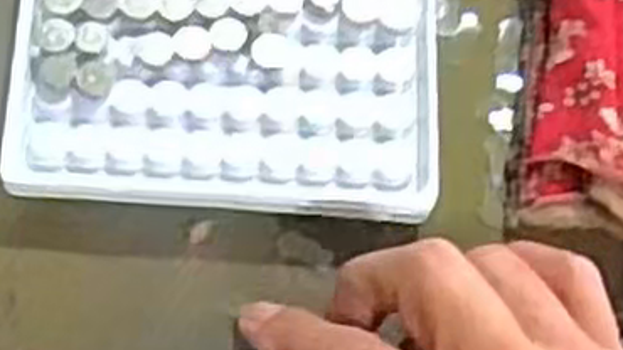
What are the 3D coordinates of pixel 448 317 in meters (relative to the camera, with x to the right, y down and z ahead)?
(0.035, 0.037, 0.318)

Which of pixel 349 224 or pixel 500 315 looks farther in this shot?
pixel 349 224

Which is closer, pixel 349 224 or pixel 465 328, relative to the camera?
pixel 465 328

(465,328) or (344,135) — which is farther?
(344,135)

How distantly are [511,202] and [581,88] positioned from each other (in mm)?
41

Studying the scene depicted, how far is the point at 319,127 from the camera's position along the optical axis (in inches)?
14.66

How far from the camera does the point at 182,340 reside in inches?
14.07

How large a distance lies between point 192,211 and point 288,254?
0.106 ft

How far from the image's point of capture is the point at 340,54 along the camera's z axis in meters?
0.381

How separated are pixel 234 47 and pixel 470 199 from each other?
0.087 meters

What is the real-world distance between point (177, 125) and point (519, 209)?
0.107 m

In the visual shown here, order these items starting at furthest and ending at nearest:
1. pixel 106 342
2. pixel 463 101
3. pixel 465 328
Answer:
pixel 463 101
pixel 106 342
pixel 465 328

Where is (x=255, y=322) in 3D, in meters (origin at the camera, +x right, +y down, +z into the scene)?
(-0.016, 0.042, 0.350)

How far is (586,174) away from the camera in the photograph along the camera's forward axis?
1.224 feet

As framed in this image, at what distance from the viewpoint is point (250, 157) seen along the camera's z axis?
36.7 cm

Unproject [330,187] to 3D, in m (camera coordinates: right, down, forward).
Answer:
(0.006, 0.004, 0.367)

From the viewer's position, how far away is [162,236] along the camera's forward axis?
1.204 feet

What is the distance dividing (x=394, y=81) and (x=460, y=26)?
4.0 centimetres

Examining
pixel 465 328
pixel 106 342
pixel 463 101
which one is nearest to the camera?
pixel 465 328

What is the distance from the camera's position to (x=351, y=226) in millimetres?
372

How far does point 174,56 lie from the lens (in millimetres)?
373

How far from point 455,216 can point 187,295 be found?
0.284 ft

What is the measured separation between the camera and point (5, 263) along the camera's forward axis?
1.178 ft
